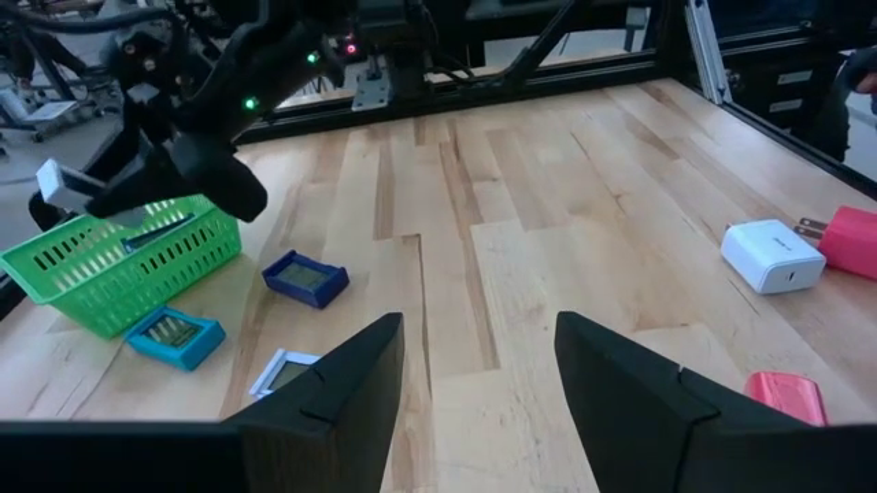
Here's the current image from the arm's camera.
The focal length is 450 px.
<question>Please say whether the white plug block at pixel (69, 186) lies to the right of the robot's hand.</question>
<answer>No</answer>
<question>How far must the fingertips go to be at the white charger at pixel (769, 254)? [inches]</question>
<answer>Around 10.2 inches</answer>
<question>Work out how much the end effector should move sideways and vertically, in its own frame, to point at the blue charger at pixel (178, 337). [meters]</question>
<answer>Left 0.197 meters and down 0.109 meters</answer>
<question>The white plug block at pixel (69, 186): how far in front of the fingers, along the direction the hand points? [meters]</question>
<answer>Around 0.192 meters</answer>
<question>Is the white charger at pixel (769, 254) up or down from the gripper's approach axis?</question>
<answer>Down</answer>
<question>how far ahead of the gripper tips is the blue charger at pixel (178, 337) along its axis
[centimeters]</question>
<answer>Around 17.4 centimeters</answer>
